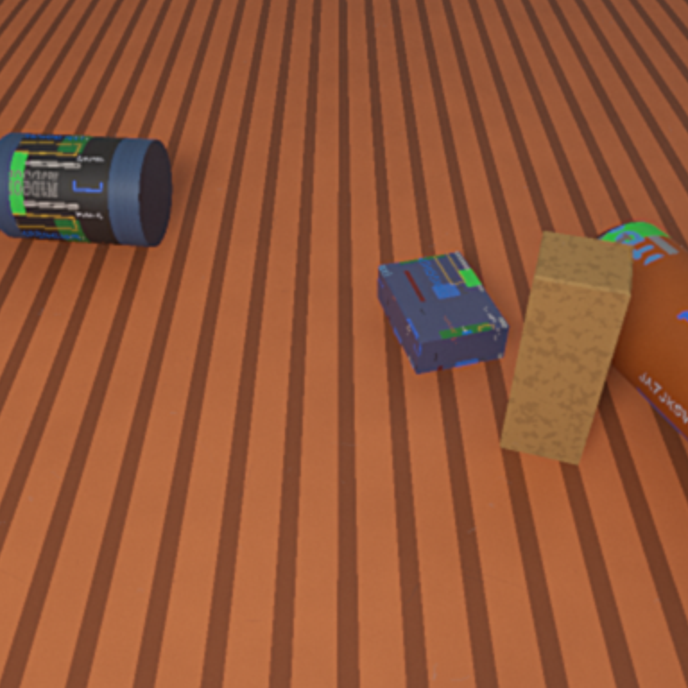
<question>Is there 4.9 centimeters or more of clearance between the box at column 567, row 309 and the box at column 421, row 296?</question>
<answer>no</answer>
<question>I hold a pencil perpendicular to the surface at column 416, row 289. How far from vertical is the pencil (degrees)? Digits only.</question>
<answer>0</answer>
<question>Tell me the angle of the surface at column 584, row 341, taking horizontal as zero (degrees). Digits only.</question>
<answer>90</answer>
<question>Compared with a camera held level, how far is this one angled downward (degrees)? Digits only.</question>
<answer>43</answer>
